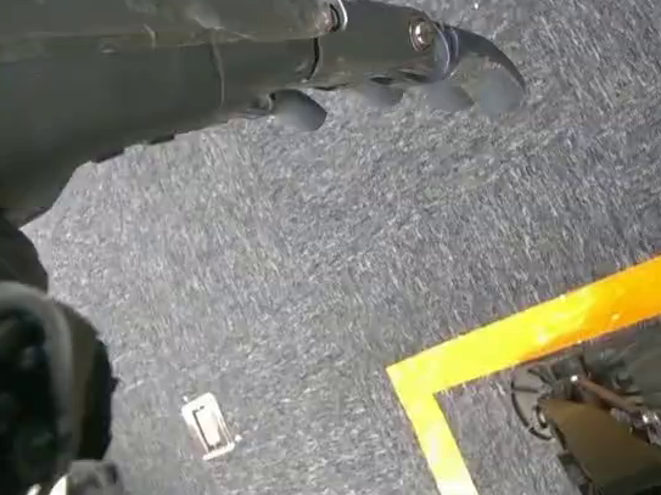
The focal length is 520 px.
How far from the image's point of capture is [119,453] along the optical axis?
1.255 meters

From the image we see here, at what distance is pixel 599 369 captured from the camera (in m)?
0.583

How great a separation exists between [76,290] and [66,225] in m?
0.148

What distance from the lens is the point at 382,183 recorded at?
0.752 meters

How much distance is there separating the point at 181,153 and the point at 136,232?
21.5 centimetres

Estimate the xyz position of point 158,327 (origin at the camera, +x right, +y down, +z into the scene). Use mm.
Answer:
(-341, 163, 1108)

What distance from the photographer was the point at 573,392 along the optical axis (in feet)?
1.811

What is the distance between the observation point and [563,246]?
605 mm

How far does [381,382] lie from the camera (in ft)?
2.618

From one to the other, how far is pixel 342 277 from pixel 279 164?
0.694 ft

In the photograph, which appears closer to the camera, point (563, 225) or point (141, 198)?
point (563, 225)

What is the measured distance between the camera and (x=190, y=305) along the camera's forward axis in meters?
1.041

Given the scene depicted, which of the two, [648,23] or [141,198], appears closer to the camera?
[648,23]

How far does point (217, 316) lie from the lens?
1.002m

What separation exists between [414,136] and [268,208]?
29.3 centimetres

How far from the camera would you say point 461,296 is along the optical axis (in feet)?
2.289

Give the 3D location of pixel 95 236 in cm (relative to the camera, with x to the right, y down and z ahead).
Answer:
(-49.7, -2.3, 119.3)

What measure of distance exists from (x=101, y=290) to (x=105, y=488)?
1.584 feet

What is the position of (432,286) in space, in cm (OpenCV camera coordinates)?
(14.5, 5.5, 72.3)

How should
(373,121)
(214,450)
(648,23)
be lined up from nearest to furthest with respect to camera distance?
1. (648,23)
2. (373,121)
3. (214,450)

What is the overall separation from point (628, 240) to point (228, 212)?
648mm

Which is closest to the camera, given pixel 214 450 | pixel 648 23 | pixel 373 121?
pixel 648 23

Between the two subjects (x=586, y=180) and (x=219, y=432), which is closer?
(x=586, y=180)
